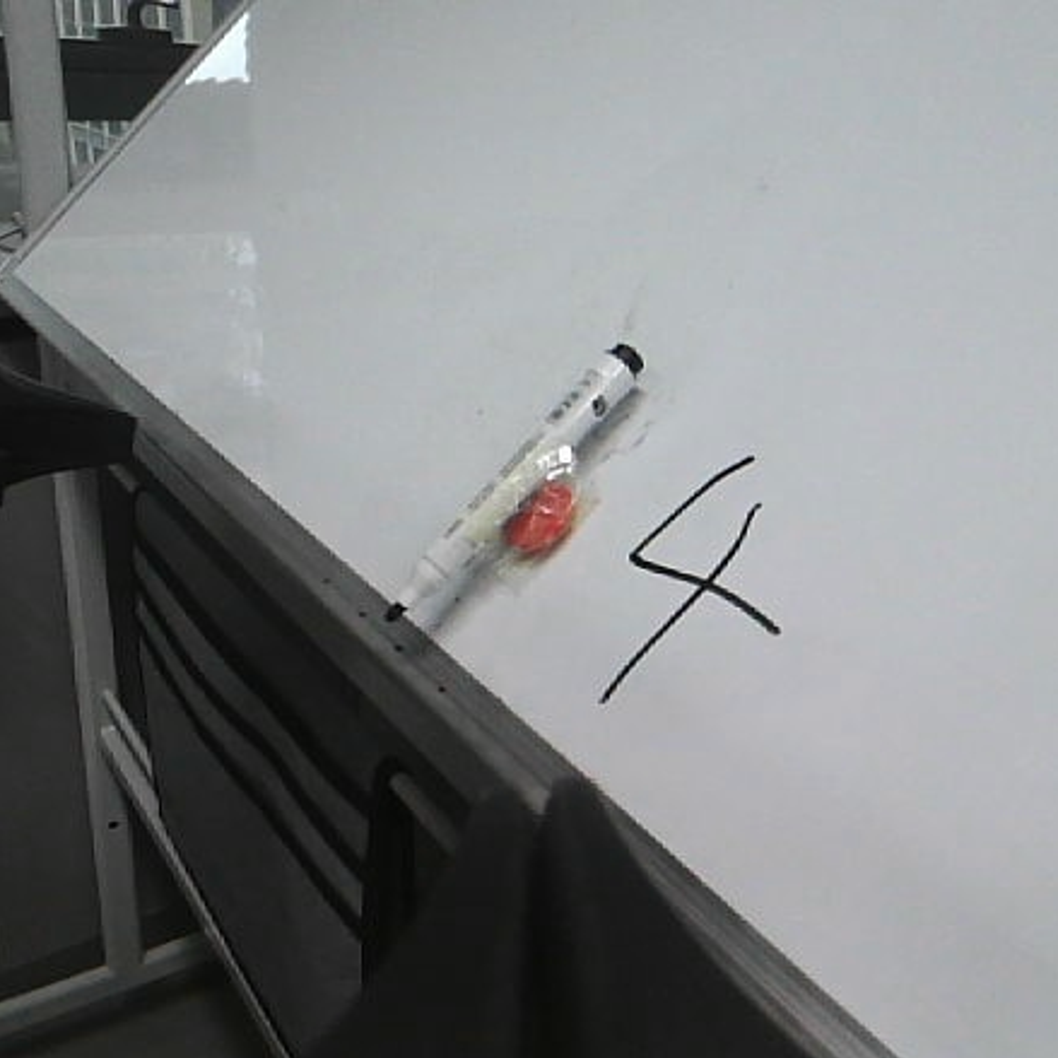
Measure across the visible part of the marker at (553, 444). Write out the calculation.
Actual span ≈ 12.4 cm
Opposite edges: (409, 609), (635, 352)
Span in the image = √((635 - 409)² + (609 - 352)²) = 342 px
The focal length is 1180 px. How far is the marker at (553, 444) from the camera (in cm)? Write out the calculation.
Depth = focal length × actual span / span in the image = 1180 × 12.4 / 342 = 42.8 cm
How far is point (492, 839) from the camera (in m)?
0.098
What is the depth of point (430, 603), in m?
0.439
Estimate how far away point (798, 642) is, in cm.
34.0
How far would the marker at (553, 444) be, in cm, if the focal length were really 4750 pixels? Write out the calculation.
Depth = focal length × actual span / span in the image = 4750 × 12.4 / 342 = 172.2 cm
